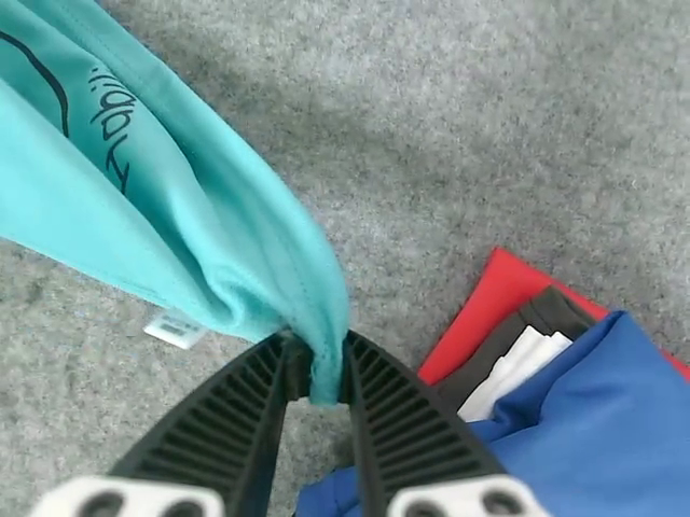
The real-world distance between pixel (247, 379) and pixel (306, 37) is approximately 166 mm.
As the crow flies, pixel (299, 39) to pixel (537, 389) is 181 mm.
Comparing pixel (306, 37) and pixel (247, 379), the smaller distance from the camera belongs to pixel (247, 379).
